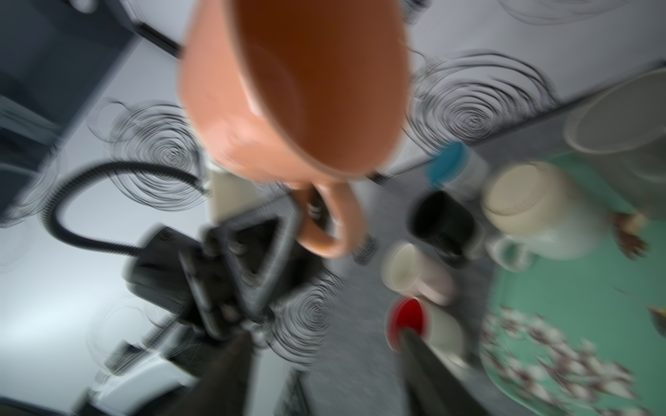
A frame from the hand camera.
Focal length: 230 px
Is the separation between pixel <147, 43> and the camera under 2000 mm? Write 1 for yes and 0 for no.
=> 1
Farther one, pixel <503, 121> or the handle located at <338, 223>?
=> Pixel <503, 121>
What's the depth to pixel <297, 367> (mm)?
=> Around 815 mm
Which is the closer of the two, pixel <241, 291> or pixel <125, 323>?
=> Pixel <241, 291>
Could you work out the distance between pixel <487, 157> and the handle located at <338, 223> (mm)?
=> Around 497 mm
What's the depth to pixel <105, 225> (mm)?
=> Around 688 mm
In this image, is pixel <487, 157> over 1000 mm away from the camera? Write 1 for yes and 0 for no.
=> 0
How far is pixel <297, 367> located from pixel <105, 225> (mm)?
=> Around 742 mm
